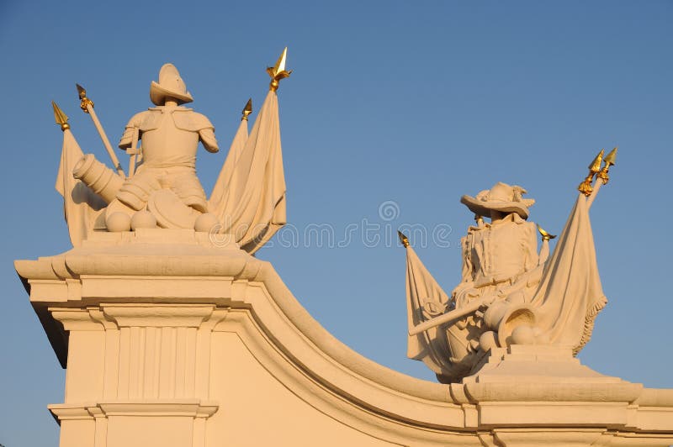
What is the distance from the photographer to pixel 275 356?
56.3ft

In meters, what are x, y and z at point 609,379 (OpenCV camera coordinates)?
(2.42, 1.38, 16.94)

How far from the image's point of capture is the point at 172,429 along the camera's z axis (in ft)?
53.1

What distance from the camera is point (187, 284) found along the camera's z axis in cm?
1652

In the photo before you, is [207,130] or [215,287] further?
[207,130]

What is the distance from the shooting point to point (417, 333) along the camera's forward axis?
2097cm

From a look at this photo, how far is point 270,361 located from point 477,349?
2.83 m

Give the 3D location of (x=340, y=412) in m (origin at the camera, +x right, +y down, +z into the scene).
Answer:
(0.03, 1.70, 17.17)

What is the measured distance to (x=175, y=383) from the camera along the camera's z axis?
54.2 feet

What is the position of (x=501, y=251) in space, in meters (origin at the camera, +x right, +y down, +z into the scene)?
(1.76, 0.30, 20.33)

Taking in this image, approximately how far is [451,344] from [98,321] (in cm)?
470

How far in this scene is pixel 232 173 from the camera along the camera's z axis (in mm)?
19484

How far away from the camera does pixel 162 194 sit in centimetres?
1802

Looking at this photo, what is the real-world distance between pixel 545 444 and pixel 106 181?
4824 mm

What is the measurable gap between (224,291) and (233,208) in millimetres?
2218

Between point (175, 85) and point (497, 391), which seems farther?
point (175, 85)

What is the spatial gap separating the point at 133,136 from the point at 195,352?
359cm

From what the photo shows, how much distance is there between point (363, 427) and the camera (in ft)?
56.4

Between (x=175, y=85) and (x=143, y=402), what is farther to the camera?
(x=175, y=85)

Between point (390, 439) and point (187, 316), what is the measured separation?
7.13 feet

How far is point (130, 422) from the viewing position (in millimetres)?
16219
